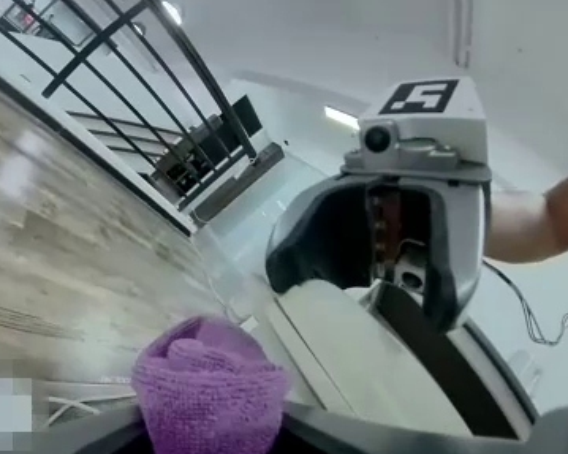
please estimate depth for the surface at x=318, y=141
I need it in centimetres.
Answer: 461.7
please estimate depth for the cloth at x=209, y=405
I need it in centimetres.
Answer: 4.9
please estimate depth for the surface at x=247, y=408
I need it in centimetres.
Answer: 5.4
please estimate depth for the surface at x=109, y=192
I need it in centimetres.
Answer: 112.5
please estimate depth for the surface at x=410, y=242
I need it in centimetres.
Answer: 17.6
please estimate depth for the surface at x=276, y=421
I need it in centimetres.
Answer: 5.9
